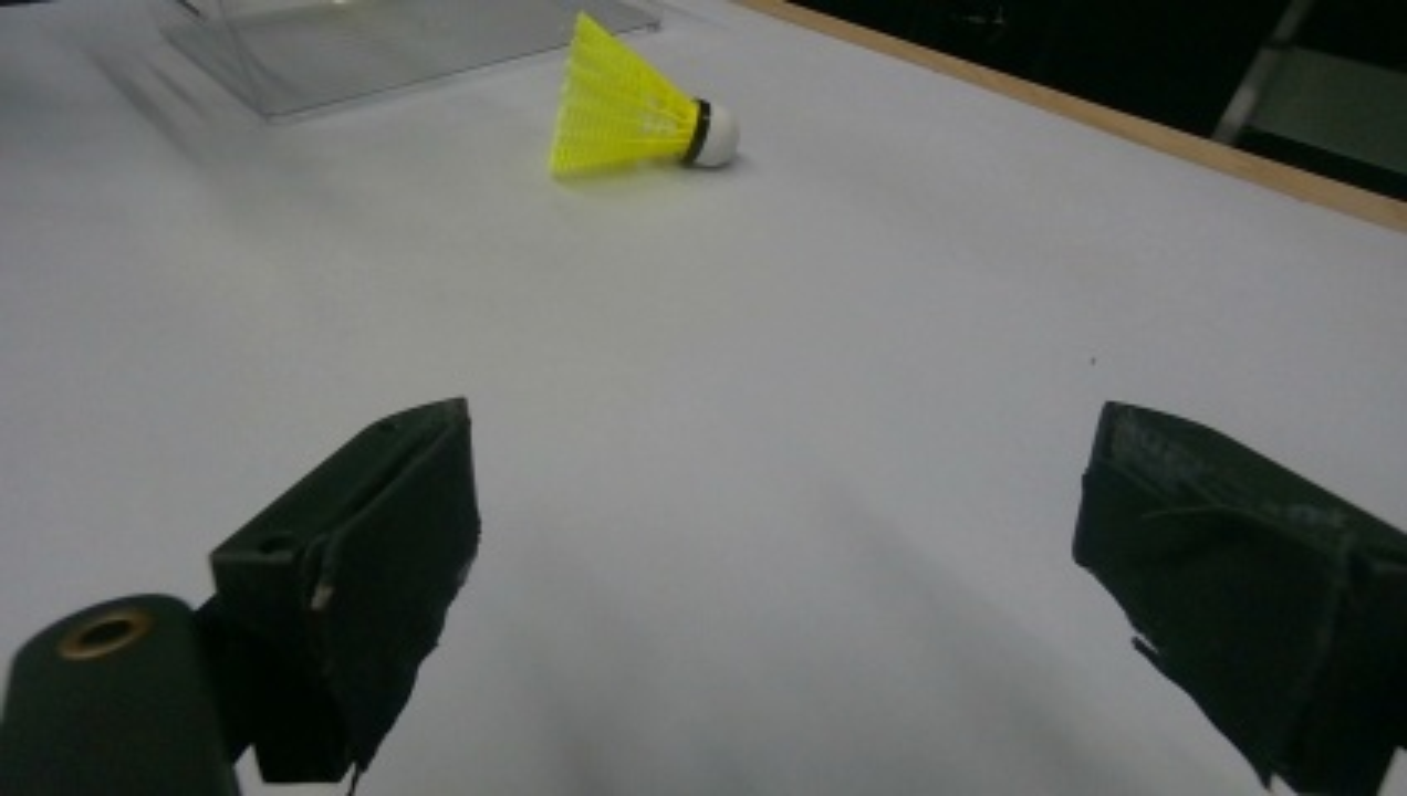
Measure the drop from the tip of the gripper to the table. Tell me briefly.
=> The tips are 2.7 inches up.
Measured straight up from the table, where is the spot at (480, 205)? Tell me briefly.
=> It's 0.0 inches up.
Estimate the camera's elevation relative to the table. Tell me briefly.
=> The camera is at 5.9 inches.
